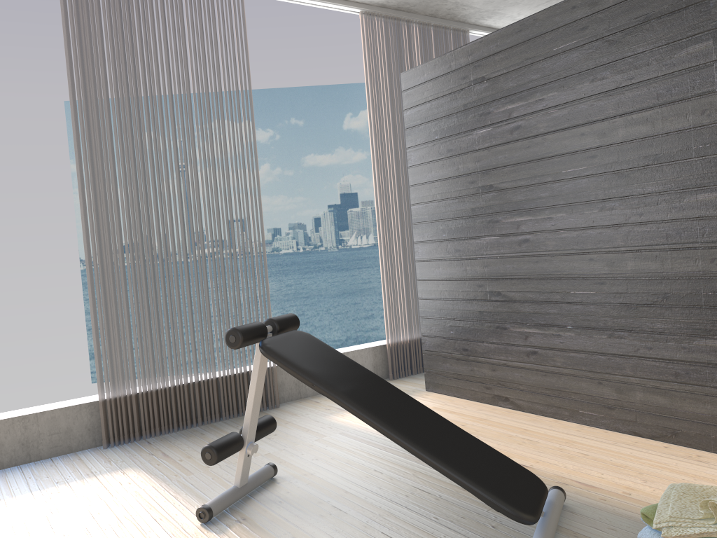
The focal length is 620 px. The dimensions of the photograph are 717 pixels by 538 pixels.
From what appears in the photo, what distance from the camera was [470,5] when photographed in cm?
472

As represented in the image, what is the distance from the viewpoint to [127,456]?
331cm

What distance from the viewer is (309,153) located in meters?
33.1

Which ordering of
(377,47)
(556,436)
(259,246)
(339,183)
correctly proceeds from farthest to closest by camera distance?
1. (339,183)
2. (377,47)
3. (259,246)
4. (556,436)

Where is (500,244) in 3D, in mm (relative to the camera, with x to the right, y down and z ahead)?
(812, -138, 3558)

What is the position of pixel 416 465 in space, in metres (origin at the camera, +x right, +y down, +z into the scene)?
(0.27, 0.89, 2.82)

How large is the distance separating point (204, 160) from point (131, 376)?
4.46 feet

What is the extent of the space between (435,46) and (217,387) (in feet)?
10.2

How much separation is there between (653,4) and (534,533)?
225 cm

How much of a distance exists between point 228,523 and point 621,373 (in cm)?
193

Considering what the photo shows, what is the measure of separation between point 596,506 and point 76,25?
3.48 m

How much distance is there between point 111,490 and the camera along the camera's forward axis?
9.28 feet

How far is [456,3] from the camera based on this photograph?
15.3 ft

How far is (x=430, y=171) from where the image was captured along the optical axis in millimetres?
3991

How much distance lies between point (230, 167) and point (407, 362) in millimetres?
29553

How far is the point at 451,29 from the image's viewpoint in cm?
507

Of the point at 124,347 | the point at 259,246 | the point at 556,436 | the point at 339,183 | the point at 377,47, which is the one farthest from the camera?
the point at 339,183

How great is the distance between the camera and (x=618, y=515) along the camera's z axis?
2169mm

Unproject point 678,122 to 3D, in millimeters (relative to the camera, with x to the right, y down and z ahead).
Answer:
(1374, -628, 2670)

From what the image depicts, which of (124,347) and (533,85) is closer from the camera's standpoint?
(533,85)

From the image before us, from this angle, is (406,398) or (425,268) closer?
(406,398)

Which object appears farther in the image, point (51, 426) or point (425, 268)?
point (425, 268)

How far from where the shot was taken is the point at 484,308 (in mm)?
3705
